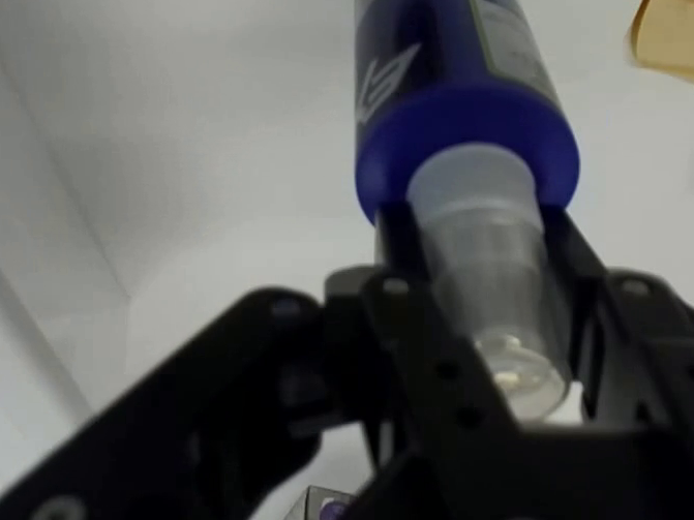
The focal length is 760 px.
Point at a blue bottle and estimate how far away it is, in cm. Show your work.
Location: (464, 134)
Edge pixels: (357, 154), (578, 154)
Apparent size = 578 - 357 = 221 px
Physical size ≈ 4.8 cm
Depth = focal length · physical size / apparent size = 760 · 4.8 / 221 = 16.5 cm
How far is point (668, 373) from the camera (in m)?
0.097
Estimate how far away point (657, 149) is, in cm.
35.5
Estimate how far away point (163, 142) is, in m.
0.349
